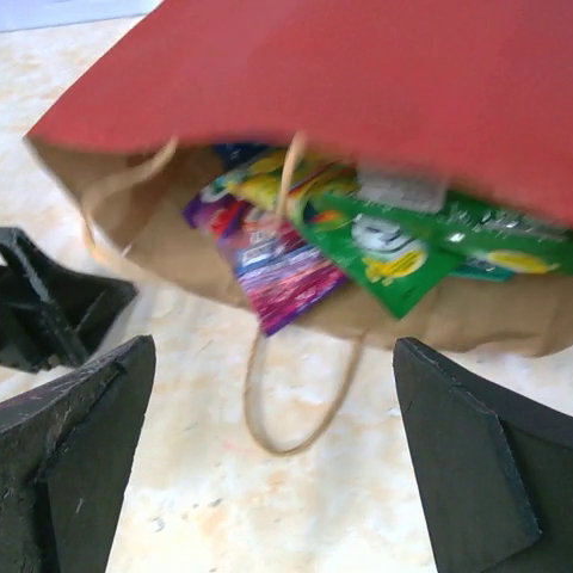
**Should the robot shift its gripper right or left to make more space between the gripper and the bag @ column 515, row 98? Format: JSON**
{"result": "left"}

**In what sideways direction, relative to this photo, does the green packet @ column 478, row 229 have to be moved to line up with the gripper? Format: JSON**
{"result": "left"}

**Using the bag @ column 515, row 98 as the anchor, which vertical direction in the image is the green packet? Answer up or down. Format: JSON**
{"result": "down"}

